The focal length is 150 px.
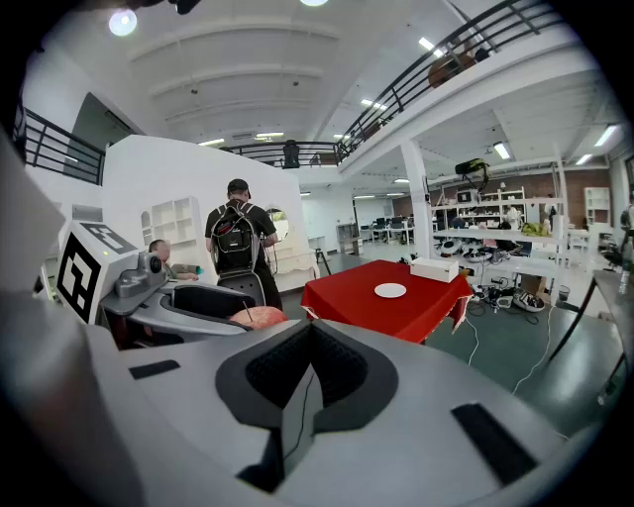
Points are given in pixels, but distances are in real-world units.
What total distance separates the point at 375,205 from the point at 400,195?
1.309 m

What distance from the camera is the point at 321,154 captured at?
434.3 centimetres

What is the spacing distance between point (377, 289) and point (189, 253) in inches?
98.59

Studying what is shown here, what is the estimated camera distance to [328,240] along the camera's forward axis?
5.488 metres

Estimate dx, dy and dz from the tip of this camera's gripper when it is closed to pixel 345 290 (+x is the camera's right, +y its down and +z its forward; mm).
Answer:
(177, 174, 707)

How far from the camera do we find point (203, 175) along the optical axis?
1.924 meters

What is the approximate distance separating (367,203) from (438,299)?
703.6 cm

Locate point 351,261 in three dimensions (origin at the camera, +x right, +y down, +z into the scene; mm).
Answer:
(1022, 335, 4140)

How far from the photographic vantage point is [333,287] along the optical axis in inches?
34.68

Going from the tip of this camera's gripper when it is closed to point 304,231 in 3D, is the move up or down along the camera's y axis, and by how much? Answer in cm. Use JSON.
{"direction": "up", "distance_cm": 38.0}

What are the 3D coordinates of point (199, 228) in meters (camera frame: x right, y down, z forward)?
(-1.758, -0.333, 1.957)

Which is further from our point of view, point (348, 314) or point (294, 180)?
point (294, 180)

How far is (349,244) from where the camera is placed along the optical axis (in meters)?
5.663

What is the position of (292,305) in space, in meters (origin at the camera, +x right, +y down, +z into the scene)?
(-0.330, 0.831, 2.157)

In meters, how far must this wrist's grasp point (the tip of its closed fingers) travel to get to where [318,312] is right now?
0.804

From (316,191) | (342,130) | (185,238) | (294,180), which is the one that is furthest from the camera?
(342,130)

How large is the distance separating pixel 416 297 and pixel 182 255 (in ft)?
9.092

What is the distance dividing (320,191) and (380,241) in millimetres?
4060

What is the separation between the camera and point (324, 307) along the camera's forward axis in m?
0.760

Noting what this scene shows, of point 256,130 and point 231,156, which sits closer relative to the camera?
point 231,156

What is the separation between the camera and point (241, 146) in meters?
3.412

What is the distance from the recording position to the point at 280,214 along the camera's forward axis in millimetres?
2409

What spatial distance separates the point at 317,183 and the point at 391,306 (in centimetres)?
419.5

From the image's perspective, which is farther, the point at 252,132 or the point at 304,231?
the point at 252,132

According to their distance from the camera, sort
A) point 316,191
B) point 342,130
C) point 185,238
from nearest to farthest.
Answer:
point 185,238
point 316,191
point 342,130

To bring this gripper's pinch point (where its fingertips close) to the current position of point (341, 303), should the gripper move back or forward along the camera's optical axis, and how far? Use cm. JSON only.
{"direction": "forward", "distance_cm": 57.7}

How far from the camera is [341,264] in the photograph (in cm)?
398.2
